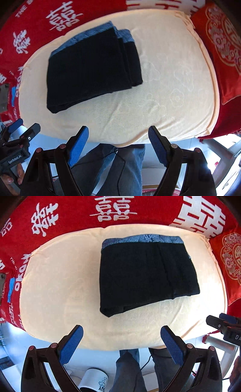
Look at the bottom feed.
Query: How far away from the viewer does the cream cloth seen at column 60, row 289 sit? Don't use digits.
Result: Thirty centimetres
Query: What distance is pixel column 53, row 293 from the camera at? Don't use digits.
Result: Thirty centimetres
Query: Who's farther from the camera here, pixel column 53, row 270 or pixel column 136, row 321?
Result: Pixel column 53, row 270
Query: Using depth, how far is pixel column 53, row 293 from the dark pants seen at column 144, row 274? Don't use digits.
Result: Thirty-three centimetres
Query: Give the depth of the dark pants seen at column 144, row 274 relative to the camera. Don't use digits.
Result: Twenty-one centimetres
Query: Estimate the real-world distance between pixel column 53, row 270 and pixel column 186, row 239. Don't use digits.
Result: Sixty-one centimetres
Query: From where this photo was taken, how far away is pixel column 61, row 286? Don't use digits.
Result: Thirty centimetres
